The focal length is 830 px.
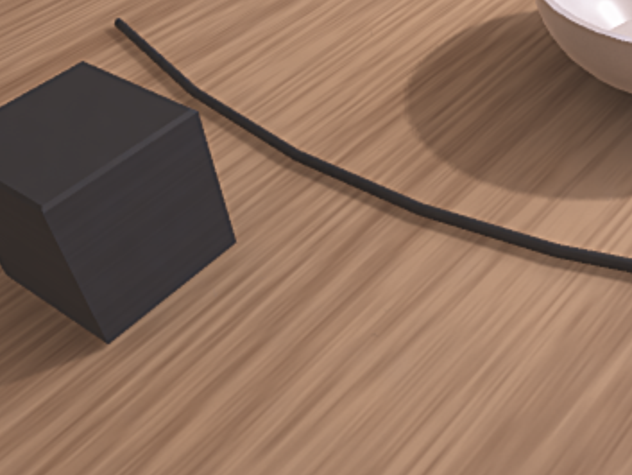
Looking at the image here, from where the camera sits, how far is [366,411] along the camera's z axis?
22.0cm

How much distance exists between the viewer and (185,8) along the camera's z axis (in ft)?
1.346

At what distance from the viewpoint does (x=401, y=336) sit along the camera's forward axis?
0.238 m

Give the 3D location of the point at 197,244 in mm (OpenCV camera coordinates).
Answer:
(-36, 3, 264)

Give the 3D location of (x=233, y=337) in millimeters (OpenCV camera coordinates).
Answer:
(-24, 30, 247)

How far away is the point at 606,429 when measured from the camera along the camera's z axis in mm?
204

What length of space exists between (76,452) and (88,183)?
0.071m

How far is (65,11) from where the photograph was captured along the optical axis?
0.423m

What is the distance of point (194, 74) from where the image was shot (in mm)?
363

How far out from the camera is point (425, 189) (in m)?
0.286

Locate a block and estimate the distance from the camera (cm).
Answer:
(92, 194), 22.7 cm

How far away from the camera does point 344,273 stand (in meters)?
0.260
